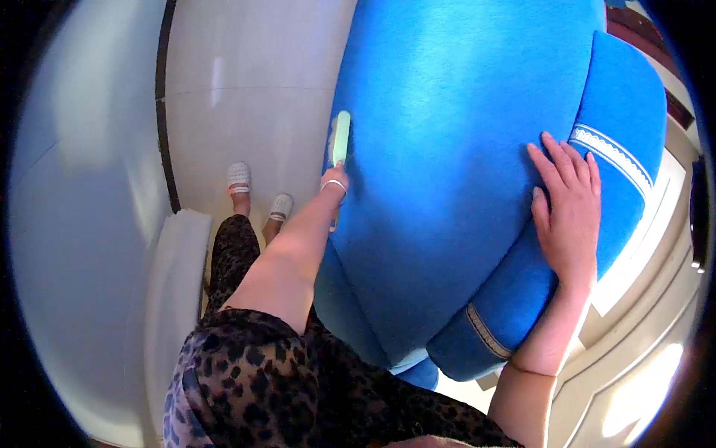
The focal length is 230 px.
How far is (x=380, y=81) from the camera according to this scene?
0.501 m

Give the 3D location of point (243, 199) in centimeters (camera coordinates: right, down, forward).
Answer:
(-46.3, -4.9, 84.2)

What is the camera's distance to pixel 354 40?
22.89 inches

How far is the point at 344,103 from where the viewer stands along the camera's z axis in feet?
2.235

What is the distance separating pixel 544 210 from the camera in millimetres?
186

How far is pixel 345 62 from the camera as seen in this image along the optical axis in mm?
644

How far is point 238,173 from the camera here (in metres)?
0.805

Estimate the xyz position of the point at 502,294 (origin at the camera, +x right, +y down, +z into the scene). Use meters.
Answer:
(0.216, 0.124, 0.280)

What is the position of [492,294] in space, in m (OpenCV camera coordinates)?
(0.209, 0.129, 0.298)

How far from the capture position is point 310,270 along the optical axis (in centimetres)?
32.3

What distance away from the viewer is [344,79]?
2.160 ft

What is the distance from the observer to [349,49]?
24.20 inches
